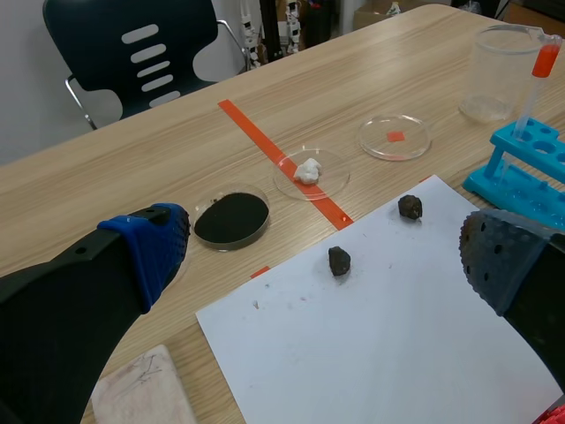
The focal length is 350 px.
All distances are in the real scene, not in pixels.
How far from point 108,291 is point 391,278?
27.8 cm

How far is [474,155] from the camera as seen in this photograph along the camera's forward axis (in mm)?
417

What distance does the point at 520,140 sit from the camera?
1.036ft

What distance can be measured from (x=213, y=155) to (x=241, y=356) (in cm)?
27.5

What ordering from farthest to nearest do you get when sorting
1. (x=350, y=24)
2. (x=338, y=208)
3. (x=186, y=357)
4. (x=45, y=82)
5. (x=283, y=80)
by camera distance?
1. (x=350, y=24)
2. (x=45, y=82)
3. (x=283, y=80)
4. (x=338, y=208)
5. (x=186, y=357)

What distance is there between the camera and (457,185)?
1.274 ft

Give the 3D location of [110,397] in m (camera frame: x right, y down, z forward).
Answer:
(-0.132, 0.135, 0.259)

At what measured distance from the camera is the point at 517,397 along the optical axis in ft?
0.813

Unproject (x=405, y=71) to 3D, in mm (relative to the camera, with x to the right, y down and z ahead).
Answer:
(196, -241, 564)

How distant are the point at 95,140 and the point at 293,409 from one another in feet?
1.539

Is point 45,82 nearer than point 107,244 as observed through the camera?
No

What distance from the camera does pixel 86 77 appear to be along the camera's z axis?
0.933 m

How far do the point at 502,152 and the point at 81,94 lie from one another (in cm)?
102.4

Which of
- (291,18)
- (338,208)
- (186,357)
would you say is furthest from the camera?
(291,18)

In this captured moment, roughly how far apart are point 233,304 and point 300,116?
0.305 m

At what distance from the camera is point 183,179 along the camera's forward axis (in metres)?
0.441

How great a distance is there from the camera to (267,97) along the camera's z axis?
21.68 inches

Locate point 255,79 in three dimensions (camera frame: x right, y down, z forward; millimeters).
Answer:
(-52, -239, 593)

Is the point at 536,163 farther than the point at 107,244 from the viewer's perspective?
Yes

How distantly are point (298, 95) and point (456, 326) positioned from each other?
1.321 feet

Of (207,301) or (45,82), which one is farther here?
(45,82)

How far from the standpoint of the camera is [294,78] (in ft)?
1.911

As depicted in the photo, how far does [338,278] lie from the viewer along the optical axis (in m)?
0.325
